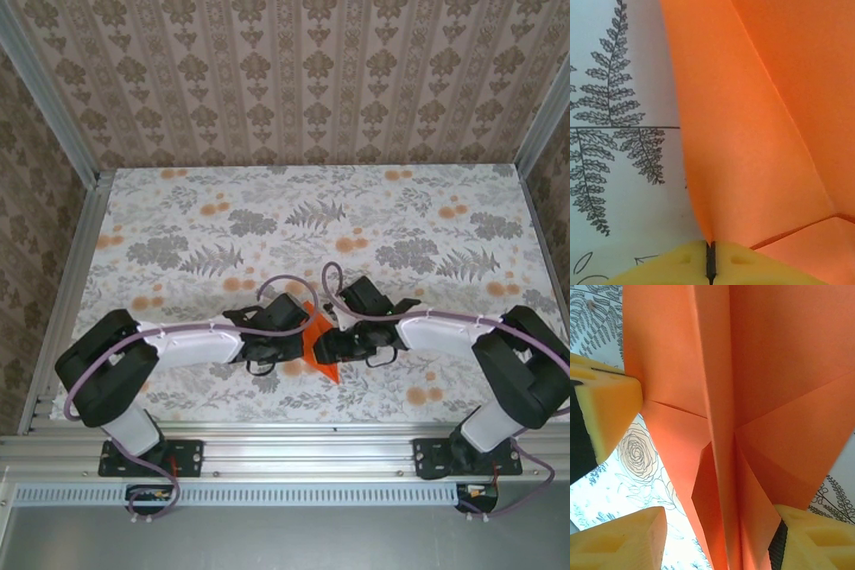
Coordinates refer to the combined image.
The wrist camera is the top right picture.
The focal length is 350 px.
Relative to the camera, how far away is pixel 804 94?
0.335 ft

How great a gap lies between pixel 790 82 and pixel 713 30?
27 millimetres

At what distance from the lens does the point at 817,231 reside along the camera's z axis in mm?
115

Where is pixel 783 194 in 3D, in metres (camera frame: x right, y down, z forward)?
(0.021, 0.016, 0.107)

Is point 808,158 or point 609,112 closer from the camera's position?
point 609,112

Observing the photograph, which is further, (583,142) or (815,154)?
(815,154)

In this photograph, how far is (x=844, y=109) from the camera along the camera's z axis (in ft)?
0.333

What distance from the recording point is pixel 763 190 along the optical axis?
10.4 centimetres

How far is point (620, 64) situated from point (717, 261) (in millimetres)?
53

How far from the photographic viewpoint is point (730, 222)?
0.102 m

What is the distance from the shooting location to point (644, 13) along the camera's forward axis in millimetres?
87

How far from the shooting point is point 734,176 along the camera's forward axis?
3.93 inches

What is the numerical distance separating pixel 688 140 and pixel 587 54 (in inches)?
1.33

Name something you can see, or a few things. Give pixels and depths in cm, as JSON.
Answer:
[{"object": "paper", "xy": [845, 75], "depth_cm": 9.8}]

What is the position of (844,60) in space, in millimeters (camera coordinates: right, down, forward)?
(36, -22, 96)

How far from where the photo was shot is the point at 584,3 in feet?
0.268

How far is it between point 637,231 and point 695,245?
1.8 cm
